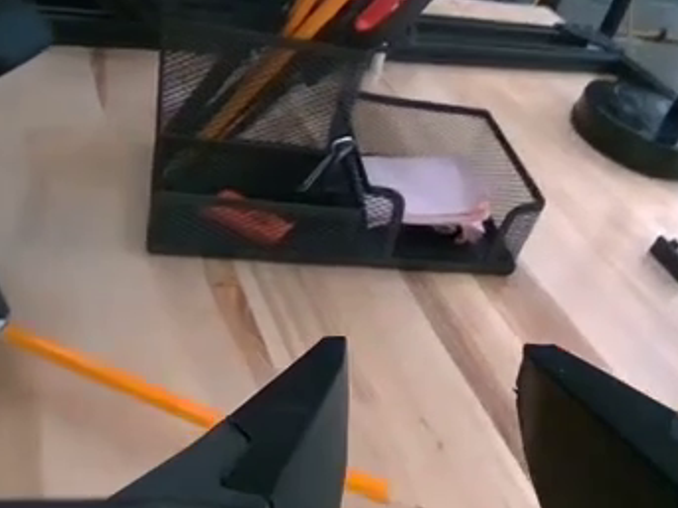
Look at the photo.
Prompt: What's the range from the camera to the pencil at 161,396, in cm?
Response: The pencil at 161,396 sits about 25.8 cm away.

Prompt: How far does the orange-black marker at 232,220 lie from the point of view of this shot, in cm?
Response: The camera is 31.9 cm from the orange-black marker at 232,220.

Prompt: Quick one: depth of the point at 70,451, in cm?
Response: 23.8 cm, roughly.

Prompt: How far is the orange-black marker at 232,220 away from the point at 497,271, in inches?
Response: My estimate is 6.1 in.

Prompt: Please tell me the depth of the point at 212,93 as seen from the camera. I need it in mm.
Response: Depth: 331 mm.

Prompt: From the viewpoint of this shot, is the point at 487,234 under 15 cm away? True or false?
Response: false

